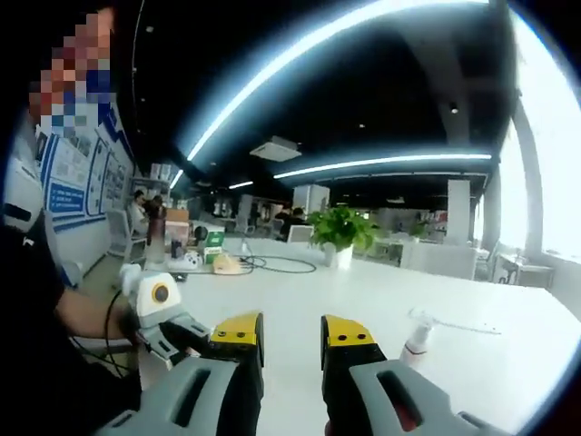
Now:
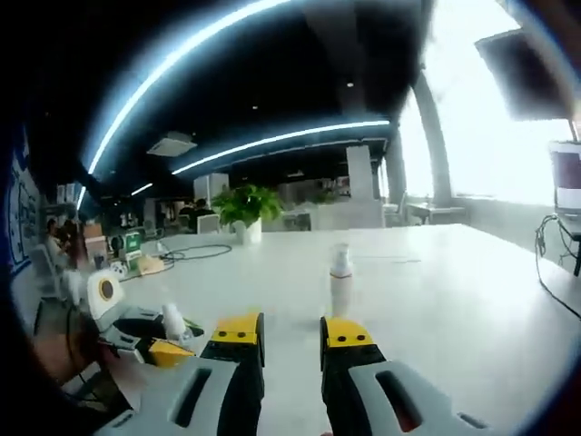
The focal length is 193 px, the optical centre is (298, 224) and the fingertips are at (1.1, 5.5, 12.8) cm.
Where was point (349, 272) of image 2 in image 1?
[427, 348]
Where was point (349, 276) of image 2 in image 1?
[426, 351]
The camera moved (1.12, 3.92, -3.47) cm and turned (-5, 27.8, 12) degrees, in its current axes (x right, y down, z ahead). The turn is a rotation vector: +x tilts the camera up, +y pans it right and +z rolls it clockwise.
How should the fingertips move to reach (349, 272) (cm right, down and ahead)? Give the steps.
Match in image 1: (427, 348)
Lens distortion: too large to triangulate
Estimated depth ≈ 26.4 cm
Right of the camera ≈ 7.3 cm
Down from the camera ≈ 6.9 cm
From the fingertips = (right, down, depth) - fingertips = (7.3, 6.9, 26.4) - (1.1, 5.5, 12.8) = (6.2, 1.4, 13.6) cm
If I closed now, would that point be between the fingertips? no
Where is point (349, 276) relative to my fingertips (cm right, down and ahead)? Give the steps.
Match in image 1: (426, 351)
Lens distortion: too large to triangulate
Estimated depth ≈ 26.4 cm
Right of the camera ≈ 7.3 cm
Down from the camera ≈ 7.4 cm
From the fingertips = (right, down, depth) - fingertips = (7.3, 7.4, 26.4) - (1.1, 5.5, 12.8) = (6.2, 1.9, 13.6) cm
If I closed now, would that point be between the fingertips? no
